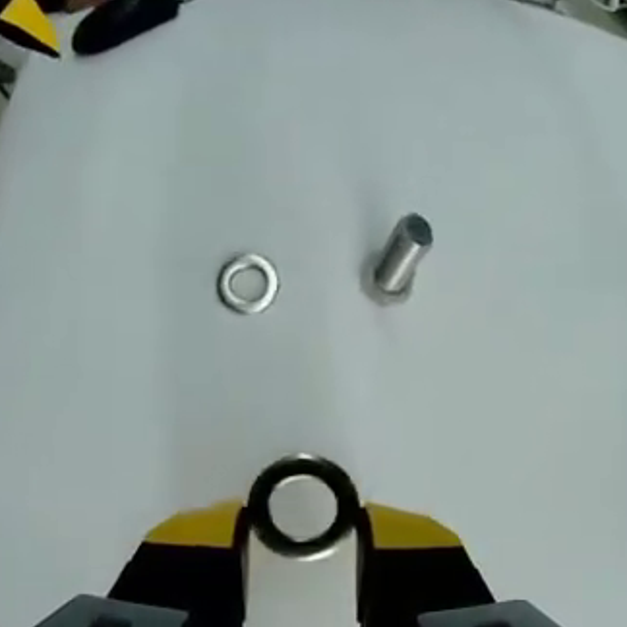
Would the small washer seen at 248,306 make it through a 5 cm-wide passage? Yes.
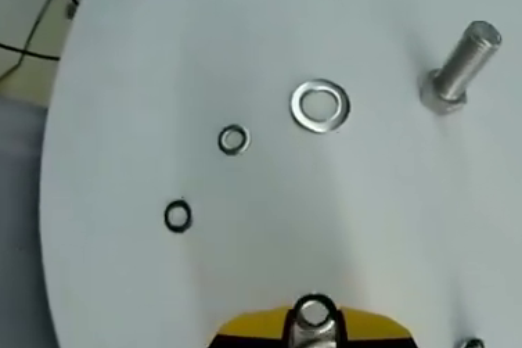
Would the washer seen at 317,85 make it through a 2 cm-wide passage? No.
